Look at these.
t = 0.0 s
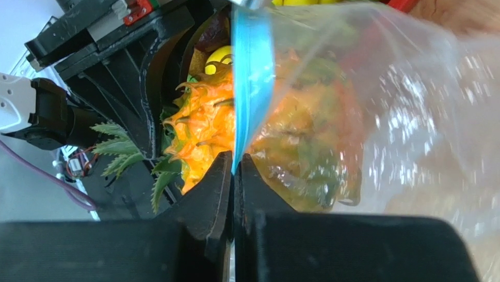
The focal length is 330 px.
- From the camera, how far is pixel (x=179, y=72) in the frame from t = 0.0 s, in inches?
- Depth: 7.8 inches.
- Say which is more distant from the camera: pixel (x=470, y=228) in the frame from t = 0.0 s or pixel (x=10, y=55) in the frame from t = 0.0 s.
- Pixel (x=10, y=55) in the frame from t = 0.0 s, by depth.
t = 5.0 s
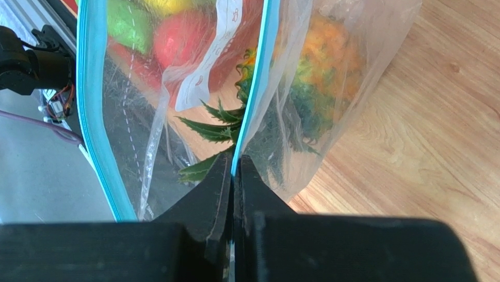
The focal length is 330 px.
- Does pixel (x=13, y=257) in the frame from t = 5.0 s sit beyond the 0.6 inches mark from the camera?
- yes
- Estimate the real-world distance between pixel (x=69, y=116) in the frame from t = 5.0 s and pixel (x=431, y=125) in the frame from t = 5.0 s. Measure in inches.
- They're about 21.5 inches apart.
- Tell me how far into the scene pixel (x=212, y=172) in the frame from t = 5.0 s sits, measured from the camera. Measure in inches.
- Around 4.7 inches.
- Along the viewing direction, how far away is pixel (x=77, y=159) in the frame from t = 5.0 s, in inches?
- About 22.3 inches from the camera.
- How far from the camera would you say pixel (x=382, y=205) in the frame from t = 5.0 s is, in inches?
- The depth is 13.3 inches.
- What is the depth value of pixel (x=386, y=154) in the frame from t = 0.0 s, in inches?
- Its depth is about 12.5 inches.
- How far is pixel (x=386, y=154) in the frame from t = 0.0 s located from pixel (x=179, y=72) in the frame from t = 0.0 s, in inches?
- Just about 8.4 inches.
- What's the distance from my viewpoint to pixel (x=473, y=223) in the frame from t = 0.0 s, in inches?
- Roughly 12.6 inches from the viewpoint.
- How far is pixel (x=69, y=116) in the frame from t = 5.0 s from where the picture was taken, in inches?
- Around 22.2 inches.
